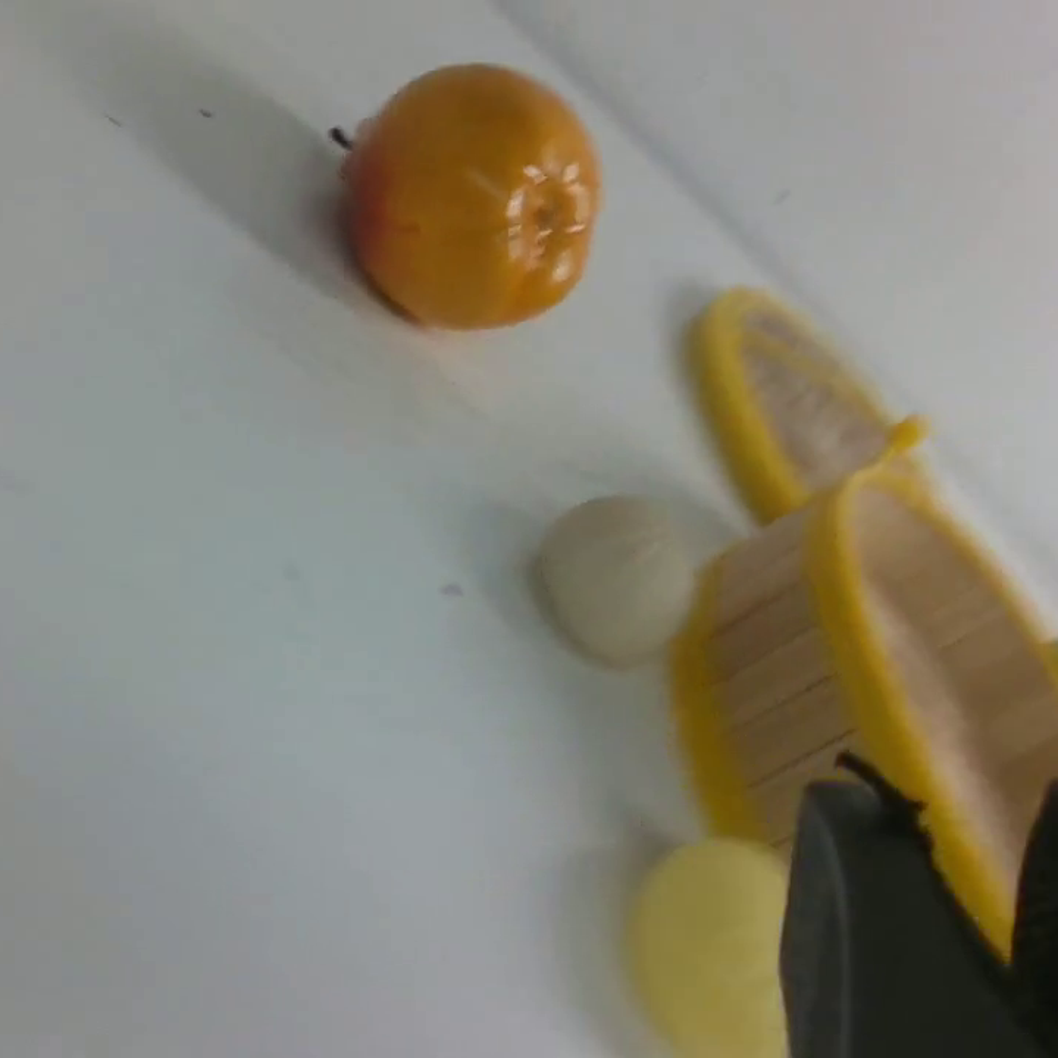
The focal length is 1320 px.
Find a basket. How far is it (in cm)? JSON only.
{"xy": [858, 644], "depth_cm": 39.2}
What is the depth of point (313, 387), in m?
0.373
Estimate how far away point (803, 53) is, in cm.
73.8
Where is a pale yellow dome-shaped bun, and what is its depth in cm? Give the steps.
Location: (610, 563)
Edges: (578, 505), (657, 651)
Size in the image = √((657 - 578)² + (651 - 505)²) = 166 px
True size ≈ 5.1 cm
Distance = focal length × true size / size in the image = 1320 × 5.1 / 166 = 40.6 cm
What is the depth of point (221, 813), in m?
0.261
